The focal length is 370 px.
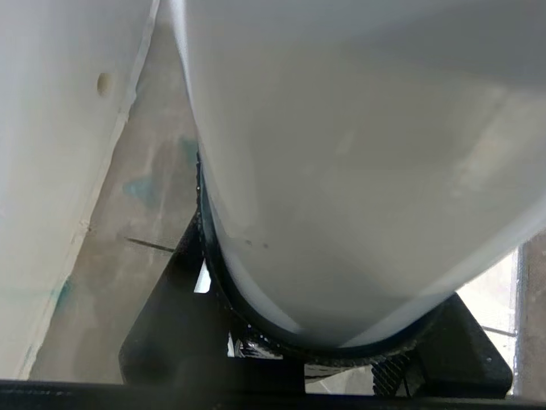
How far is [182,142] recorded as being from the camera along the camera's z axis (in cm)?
27.9

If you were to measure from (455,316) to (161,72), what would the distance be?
0.28 m

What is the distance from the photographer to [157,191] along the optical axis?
270 millimetres

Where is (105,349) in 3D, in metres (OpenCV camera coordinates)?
(-0.114, 0.098, 0.243)

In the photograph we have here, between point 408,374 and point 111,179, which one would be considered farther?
point 111,179

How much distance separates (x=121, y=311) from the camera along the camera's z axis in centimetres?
24.9

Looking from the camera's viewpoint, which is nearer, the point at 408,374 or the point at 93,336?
the point at 408,374

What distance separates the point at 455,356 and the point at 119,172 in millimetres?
258

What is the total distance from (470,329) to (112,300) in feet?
0.77

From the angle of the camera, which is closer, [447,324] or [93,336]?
[447,324]

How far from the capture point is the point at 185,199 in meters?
0.27

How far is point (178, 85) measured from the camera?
0.959ft

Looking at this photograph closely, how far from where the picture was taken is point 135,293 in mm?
252

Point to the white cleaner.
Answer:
(352, 171)

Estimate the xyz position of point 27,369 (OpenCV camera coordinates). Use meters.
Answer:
(-0.161, 0.107, 0.232)

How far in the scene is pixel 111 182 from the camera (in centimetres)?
27.3

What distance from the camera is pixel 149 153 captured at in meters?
0.28
